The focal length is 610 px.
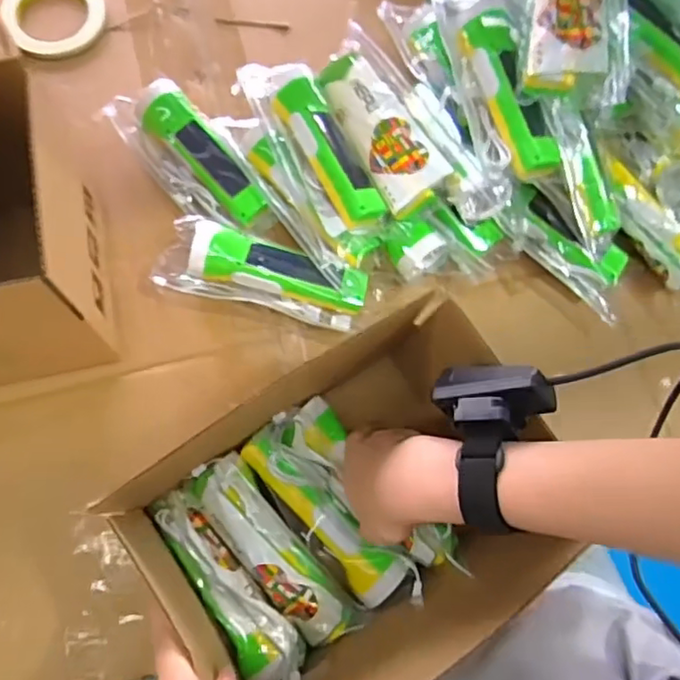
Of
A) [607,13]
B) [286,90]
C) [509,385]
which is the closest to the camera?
[509,385]

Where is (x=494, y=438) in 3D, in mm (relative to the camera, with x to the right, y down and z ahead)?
(90, 57, 361)

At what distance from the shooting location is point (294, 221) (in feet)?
1.870

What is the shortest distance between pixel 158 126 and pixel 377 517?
0.432m

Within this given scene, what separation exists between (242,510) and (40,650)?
0.218m

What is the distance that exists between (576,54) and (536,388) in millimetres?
306

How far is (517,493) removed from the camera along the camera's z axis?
0.341 m

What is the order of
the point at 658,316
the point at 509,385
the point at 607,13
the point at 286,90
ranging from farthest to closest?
the point at 658,316, the point at 286,90, the point at 607,13, the point at 509,385

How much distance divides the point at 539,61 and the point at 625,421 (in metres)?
0.356

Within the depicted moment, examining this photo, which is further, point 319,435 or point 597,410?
point 597,410

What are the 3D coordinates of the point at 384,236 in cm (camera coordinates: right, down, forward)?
(4.3, -10.2, 59.3)

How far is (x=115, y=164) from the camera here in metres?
0.612

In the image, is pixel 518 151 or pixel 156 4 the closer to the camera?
pixel 518 151

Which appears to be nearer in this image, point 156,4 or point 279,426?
point 279,426

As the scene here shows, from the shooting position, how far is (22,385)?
543mm

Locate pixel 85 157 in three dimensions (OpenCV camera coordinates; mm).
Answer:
(-261, -187, 607)

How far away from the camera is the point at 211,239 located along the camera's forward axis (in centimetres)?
54.9

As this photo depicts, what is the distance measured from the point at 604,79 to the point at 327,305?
29.9 centimetres

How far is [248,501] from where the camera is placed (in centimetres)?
48.9

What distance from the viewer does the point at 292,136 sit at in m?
0.578

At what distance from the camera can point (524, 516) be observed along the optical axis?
13.31 inches

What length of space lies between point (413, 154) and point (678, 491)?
36.7cm

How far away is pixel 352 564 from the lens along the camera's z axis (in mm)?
505
